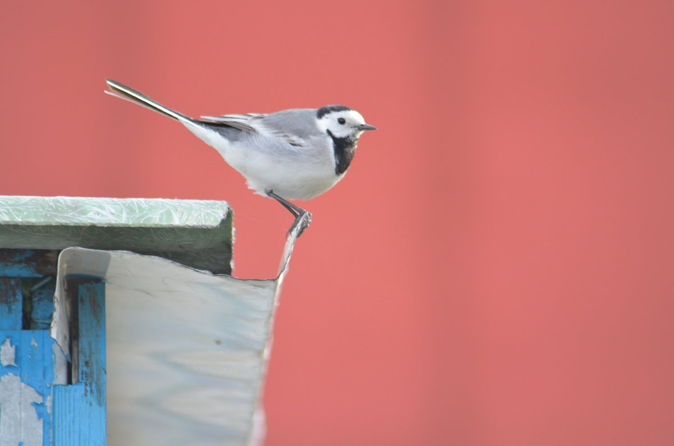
Q: Could you estimate how far the bird is from the camera?
A: 625 mm
Q: Can you measure the point at (206, 329) to the bird seen at (275, 145)?
A: 185 mm
Q: Quick one: how much further out is the point at (206, 329) than the point at (45, 219)?
A: 63 mm
Q: Now find how far the point at (45, 219) is from the point at (31, 300).
A: 60 mm
